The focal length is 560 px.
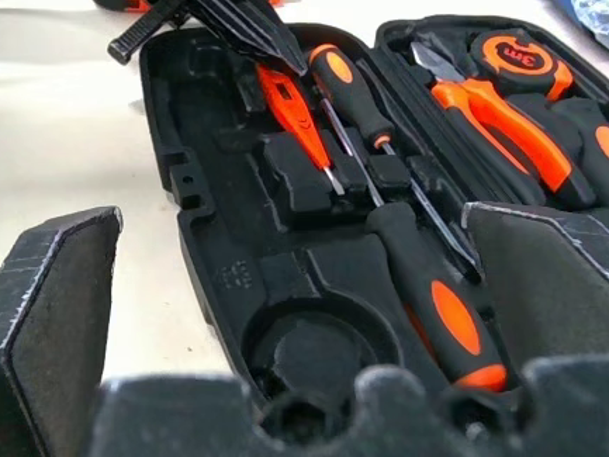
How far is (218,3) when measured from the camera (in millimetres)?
283

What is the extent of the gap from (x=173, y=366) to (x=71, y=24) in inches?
9.37

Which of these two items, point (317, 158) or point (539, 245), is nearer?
point (539, 245)

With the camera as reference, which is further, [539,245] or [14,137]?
[14,137]

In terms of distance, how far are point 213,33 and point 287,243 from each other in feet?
0.43

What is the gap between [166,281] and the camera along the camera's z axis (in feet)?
0.75

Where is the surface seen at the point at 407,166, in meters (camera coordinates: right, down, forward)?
(0.051, -0.031, 0.283)

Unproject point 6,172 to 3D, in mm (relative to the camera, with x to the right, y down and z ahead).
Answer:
(-138, -26, 247)

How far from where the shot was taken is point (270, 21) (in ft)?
0.98

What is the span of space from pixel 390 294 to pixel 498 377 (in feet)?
0.16

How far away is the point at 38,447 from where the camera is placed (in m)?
0.06

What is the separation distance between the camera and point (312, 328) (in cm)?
21.1

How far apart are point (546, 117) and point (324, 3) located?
0.603 feet

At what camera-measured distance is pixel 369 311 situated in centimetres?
21.7

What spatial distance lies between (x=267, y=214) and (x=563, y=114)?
19.6 centimetres

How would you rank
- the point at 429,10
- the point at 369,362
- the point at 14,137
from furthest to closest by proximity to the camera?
the point at 429,10
the point at 14,137
the point at 369,362

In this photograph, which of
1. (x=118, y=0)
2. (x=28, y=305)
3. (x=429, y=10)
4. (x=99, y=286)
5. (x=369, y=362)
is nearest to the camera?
(x=28, y=305)

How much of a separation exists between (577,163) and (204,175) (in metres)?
0.20

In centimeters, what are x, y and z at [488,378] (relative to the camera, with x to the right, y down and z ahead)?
(6.5, 5.3, 20.6)

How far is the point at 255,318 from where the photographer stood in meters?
0.20

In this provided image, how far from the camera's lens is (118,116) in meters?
0.29

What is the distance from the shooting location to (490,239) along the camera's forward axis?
9.6 centimetres
